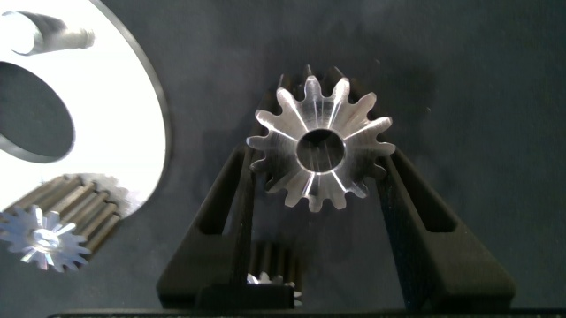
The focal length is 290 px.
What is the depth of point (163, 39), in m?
0.127
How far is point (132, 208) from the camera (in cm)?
16.2
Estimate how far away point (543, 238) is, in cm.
16.9
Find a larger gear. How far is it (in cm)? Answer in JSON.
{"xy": [321, 147], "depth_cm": 10.8}
